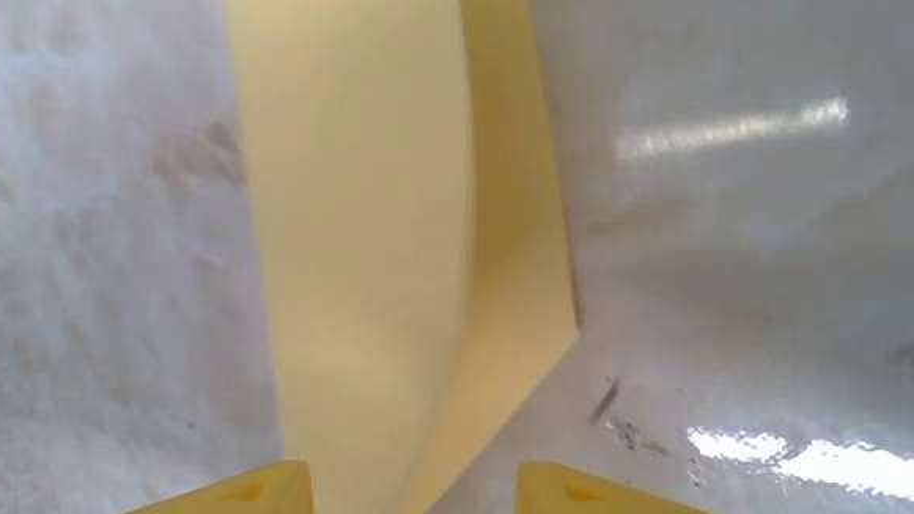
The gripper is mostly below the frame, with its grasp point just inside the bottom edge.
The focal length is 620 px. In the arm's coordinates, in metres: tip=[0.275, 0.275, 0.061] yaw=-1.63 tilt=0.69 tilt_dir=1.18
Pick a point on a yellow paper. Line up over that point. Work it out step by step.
Yellow paper: at (398, 146)
Where the gripper would land: (569, 368)
Offset right in the picture ≈ -0.040 m
Offset up in the picture ≈ 0.047 m
Picture right, in the arm's axes = (cos(yaw), sin(yaw)) = (cos(-1.63), sin(-1.63)) = (-0.059, -0.998)
Picture up, in the arm's axes = (-sin(yaw), cos(yaw)) = (0.998, -0.059)
Move = offset right × picture right + offset up × picture up = -0.040 × (-0.059, -0.998) + 0.047 × (0.998, -0.059) = (0.049, 0.037) m
Target = tip + move = (0.275, 0.275) + (0.049, 0.037) = (0.324, 0.312) m
Length of the move = √(0.049² + 0.037²) = 0.061 m
Lined up already (within 0.02 m)? 0.061 ≥ 0.02, so no
